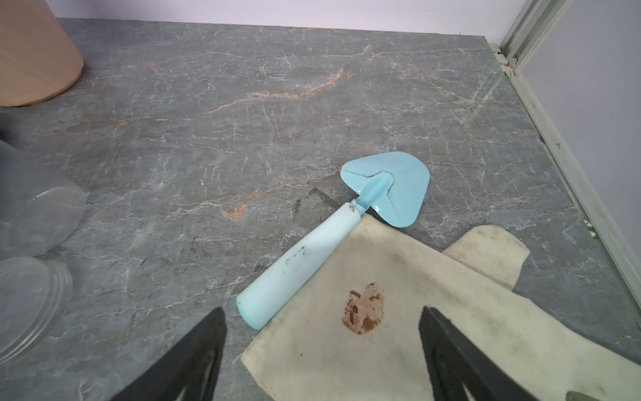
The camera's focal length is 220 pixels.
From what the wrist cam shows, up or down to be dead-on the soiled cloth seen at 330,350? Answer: down
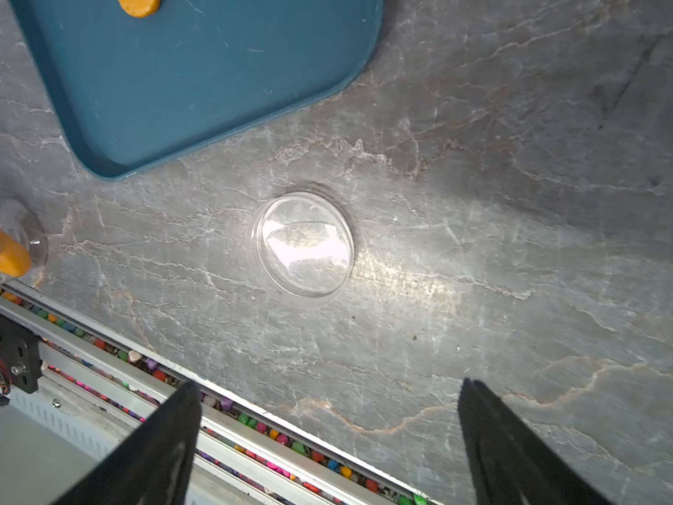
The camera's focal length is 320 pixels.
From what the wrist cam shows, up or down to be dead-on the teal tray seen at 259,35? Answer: up
